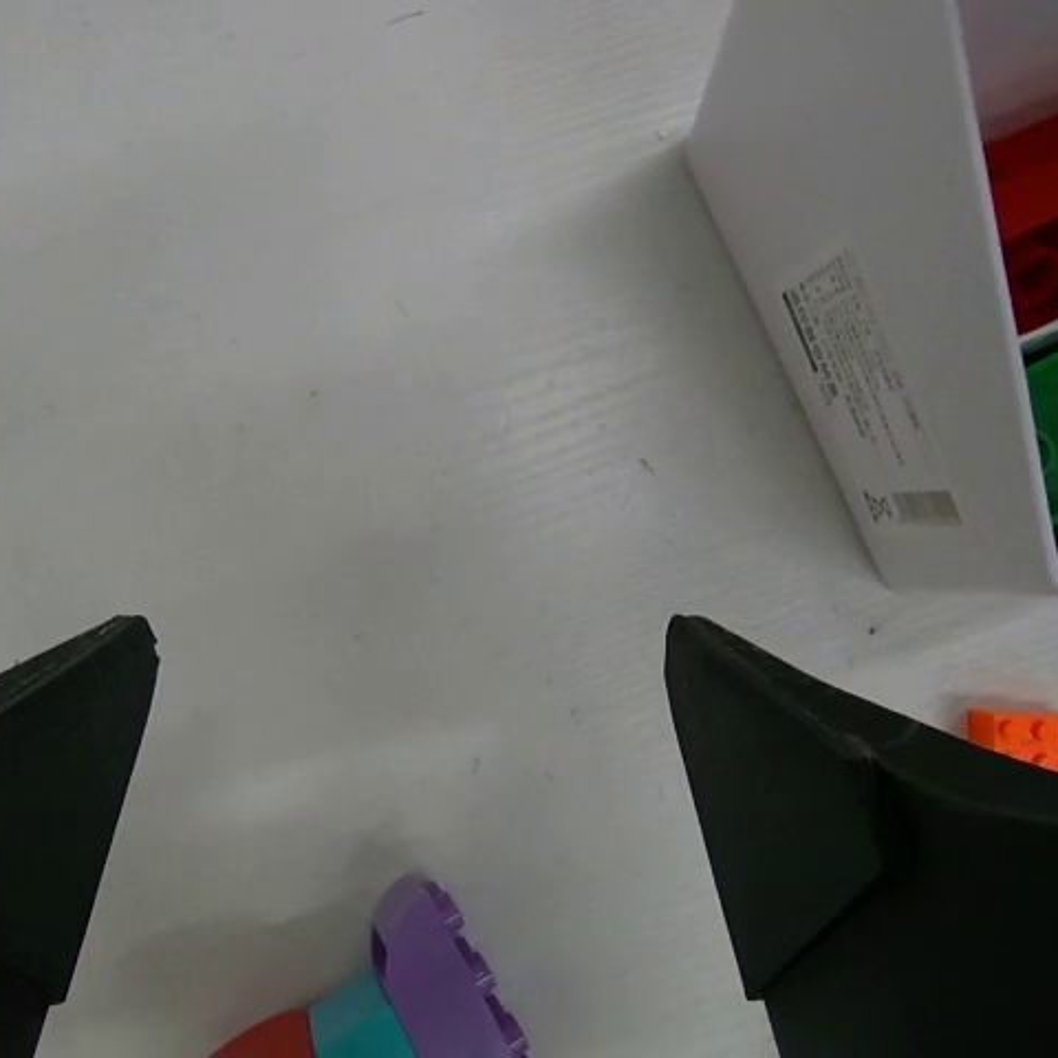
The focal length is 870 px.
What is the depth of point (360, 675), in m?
0.233
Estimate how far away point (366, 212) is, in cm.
24.5
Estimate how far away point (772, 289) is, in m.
0.220
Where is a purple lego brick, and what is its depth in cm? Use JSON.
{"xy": [437, 981], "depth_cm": 19.4}
